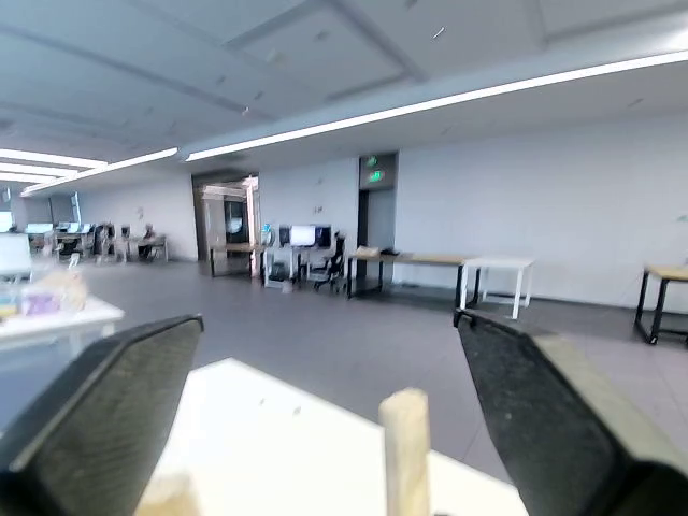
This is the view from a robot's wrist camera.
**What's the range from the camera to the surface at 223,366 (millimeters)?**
Close to 730 mm.

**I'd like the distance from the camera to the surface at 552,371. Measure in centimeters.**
Maybe 6.1 cm.

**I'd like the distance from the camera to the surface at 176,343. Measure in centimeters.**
Its depth is about 8.4 cm.

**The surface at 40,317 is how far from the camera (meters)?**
Its depth is about 1.069 m.

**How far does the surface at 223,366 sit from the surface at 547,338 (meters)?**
The distance is about 0.748 m.

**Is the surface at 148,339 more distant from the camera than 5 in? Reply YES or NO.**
NO.

